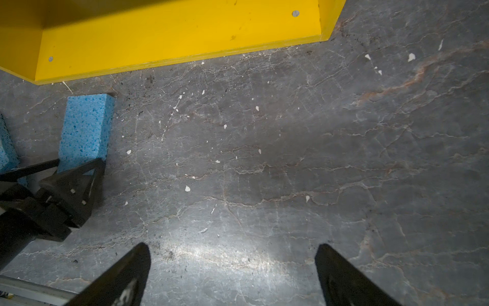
To reach the blue sponge seen at (x=85, y=134), the hand has to go left.
For the fingertips to be even with the blue sponge seen at (x=85, y=134), the arm must advance 18.5 cm.
